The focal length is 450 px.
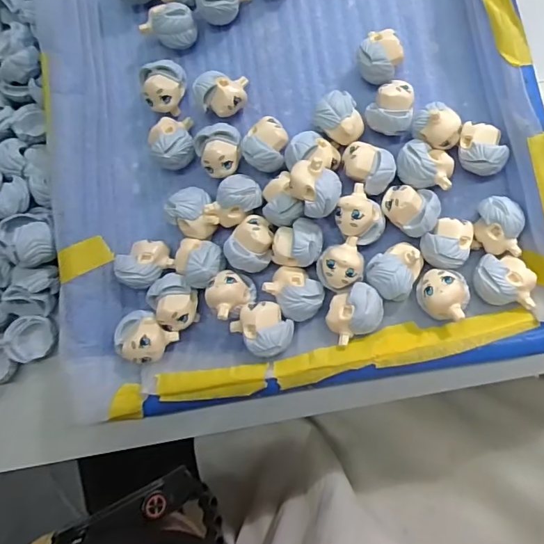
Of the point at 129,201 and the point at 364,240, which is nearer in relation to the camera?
the point at 364,240

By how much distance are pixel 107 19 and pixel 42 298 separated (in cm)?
16.7

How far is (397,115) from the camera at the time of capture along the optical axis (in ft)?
0.681

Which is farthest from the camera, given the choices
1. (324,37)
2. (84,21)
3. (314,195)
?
(84,21)

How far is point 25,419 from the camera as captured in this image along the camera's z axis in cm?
29.4

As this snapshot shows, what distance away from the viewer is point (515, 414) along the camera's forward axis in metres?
0.264

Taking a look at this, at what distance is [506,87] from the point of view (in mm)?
191

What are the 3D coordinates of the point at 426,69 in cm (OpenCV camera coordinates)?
(8.4, -11.0, 22.0)

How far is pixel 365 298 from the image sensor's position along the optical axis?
21.2 centimetres

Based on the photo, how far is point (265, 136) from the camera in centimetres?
22.7

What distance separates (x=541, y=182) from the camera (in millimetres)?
187

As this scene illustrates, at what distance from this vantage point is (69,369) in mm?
255

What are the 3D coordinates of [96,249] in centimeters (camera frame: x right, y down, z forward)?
(-8.9, -1.5, 25.4)

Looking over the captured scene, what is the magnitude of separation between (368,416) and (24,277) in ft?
0.733

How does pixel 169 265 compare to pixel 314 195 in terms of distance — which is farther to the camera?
pixel 169 265

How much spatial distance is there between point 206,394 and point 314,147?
0.422 feet

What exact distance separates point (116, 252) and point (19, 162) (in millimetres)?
78

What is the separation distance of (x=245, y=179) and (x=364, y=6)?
0.390 feet

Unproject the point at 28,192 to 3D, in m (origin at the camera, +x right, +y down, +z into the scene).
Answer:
(-0.129, -0.047, 0.265)

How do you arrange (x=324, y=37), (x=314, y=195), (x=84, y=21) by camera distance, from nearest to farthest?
(x=314, y=195) → (x=324, y=37) → (x=84, y=21)

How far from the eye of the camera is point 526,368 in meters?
0.222

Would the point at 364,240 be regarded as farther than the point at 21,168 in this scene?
No
